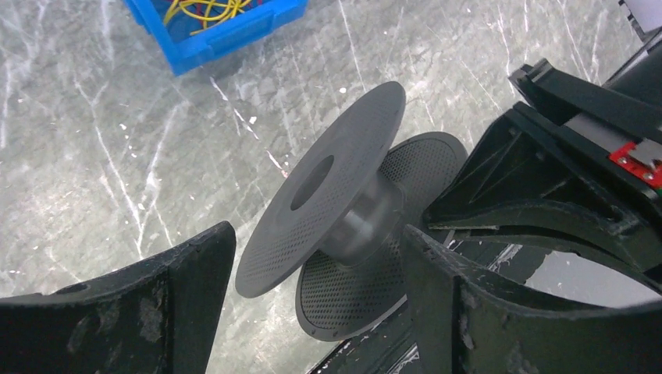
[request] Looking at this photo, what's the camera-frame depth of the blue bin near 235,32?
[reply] It's roughly 32.3 cm from the lens.
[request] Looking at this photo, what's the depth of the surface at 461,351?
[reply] It's roughly 7.9 cm from the lens.
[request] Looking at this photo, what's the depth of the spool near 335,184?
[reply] It's roughly 20.7 cm from the lens.
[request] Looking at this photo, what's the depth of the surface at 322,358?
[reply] It's roughly 37.4 cm from the lens.
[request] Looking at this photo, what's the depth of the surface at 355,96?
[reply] It's roughly 40.5 cm from the lens.
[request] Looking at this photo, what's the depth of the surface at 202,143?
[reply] It's roughly 35.6 cm from the lens.
